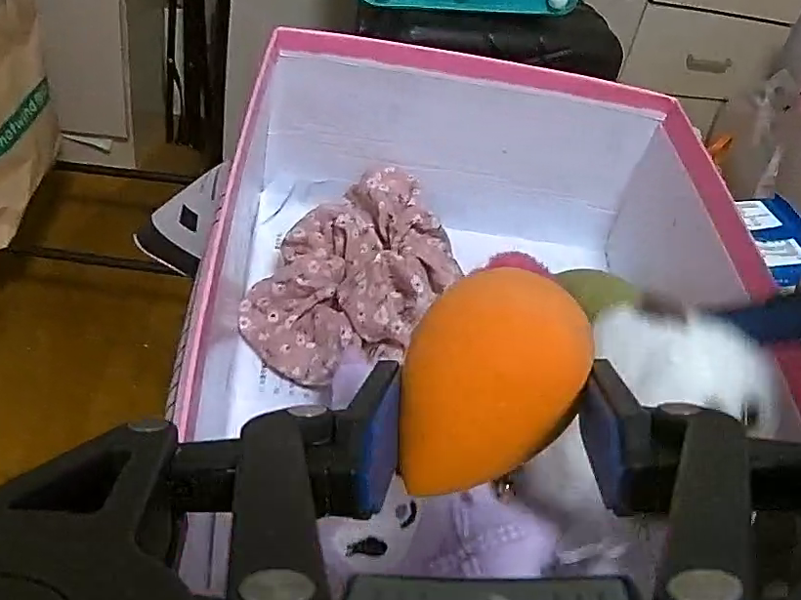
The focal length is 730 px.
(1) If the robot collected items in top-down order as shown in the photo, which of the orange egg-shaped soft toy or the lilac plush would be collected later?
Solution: the lilac plush
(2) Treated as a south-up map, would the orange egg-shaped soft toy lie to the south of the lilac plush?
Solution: yes
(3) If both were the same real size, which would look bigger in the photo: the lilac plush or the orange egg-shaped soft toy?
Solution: the orange egg-shaped soft toy
